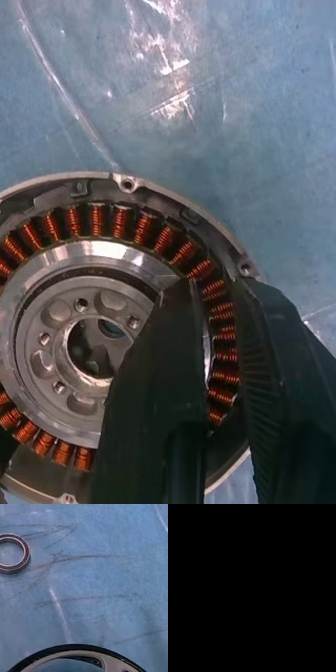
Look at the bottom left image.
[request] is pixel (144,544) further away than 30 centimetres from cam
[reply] No
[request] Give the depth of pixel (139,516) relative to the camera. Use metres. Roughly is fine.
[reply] 0.18 metres
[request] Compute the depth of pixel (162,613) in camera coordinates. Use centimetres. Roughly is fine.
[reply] 15 centimetres
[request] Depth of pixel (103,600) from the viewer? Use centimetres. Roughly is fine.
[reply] 15 centimetres
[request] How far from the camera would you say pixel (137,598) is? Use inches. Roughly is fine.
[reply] 6 inches
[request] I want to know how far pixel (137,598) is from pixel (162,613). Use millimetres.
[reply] 13 millimetres
